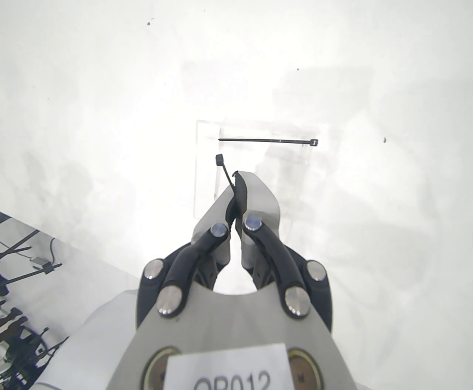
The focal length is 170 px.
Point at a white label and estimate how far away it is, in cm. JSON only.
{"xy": [261, 367], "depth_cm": 4.4}
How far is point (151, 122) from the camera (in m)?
0.20
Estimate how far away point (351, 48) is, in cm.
12.6
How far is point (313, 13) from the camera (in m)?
0.12
